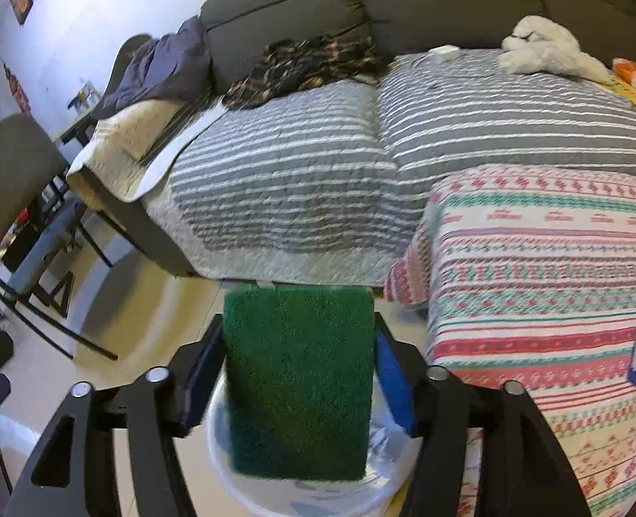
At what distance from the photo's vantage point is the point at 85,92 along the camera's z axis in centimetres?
103.7

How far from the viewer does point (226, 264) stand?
63.9 cm

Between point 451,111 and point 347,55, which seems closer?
point 451,111

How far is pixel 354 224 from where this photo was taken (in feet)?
1.423

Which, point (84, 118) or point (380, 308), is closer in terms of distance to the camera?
point (380, 308)

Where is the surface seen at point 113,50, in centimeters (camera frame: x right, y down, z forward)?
(-109.1, -113.5, 87.7)

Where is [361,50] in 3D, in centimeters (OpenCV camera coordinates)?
(11.1, -48.2, 51.3)

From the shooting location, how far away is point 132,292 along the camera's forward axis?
0.921 m

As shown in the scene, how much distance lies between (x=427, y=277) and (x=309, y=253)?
0.718ft

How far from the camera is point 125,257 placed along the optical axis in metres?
1.116

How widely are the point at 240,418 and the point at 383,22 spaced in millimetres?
874

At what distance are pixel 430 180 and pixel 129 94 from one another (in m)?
0.826

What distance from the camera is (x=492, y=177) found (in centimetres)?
27.0

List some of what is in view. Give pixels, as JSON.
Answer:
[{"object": "white bucket", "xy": [304, 506]}, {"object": "patterned blanket", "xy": [553, 245]}]

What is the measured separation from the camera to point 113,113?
0.574 m

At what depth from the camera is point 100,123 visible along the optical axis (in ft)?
1.595

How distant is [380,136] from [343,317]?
0.347 metres

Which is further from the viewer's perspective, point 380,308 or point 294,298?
point 380,308
